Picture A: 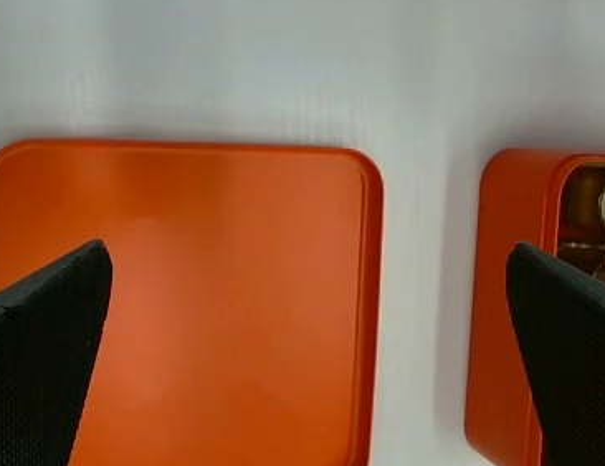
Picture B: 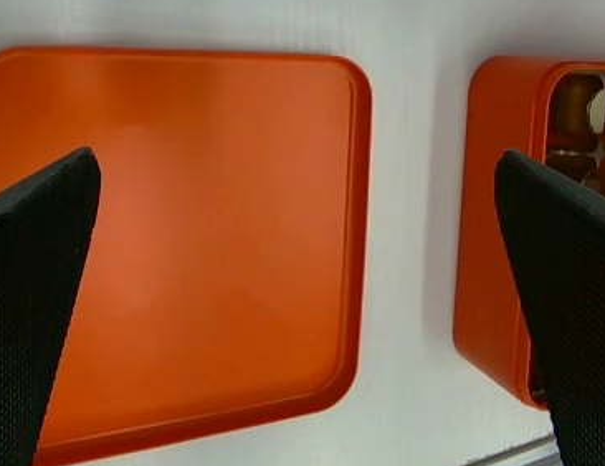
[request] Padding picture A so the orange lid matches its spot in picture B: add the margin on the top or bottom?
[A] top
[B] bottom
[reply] B
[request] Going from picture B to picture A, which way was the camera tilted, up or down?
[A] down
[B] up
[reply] B
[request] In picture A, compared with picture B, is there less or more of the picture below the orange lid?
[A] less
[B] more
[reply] A
